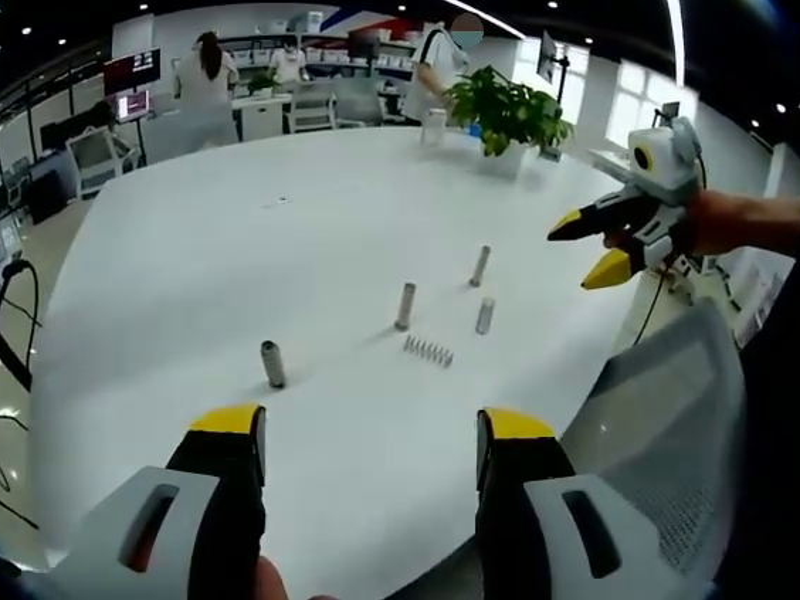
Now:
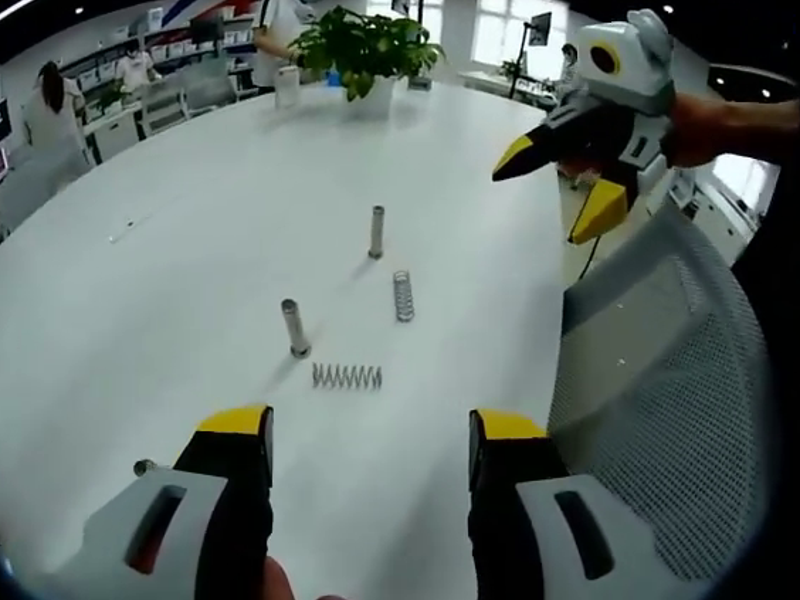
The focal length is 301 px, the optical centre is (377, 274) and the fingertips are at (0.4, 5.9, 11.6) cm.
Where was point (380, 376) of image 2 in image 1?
[452, 359]
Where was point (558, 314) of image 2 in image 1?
[595, 368]
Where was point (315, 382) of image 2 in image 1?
[405, 348]
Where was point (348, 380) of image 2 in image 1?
[428, 354]
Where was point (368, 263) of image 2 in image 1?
[467, 286]
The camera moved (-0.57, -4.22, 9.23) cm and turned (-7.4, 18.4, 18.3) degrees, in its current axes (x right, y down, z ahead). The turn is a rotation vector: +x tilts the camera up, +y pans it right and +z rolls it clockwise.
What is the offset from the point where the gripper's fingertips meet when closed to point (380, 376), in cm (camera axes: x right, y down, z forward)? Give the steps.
Same point in image 1: (452, 359)
Lens distortion: small
With the camera's turn undone = (452, 359) rotated by (7.4, -18.4, -18.3) degrees = (370, 305)
Disparity in y = 305 - 376 = -71 px
Pixels from centre = 305 - 274 = 31 px
Depth = (focal length * move down - pixels from centre * move ahead) / disparity = (301 * (-4.22) - 31 * 9.23) / (-71) = (-1270.22 - 286.13) / (-71) = -1556.35 / (-71) = 21.9 cm
Right of the camera ~ 0.3 cm
Down from the camera ~ 7.8 cm
From the fingertips = (right, down, depth) - fingertips = (0.3, 7.8, 21.9) - (0.4, 5.9, 11.6) = (-0.1, 1.9, 10.3) cm
Would the fingertips close on that exact spot? no
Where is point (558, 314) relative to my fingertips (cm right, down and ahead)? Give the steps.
Same point in image 1: (595, 368)
Lens distortion: too large to triangulate
Estimated depth ~ 27.5 cm
Right of the camera ~ 19.1 cm
Down from the camera ~ 4.2 cm
From the fingertips = (right, down, depth) - fingertips = (19.1, 4.2, 27.5) - (0.4, 5.9, 11.6) = (18.7, -1.7, 15.9) cm
Would the fingertips close on that exact spot? no
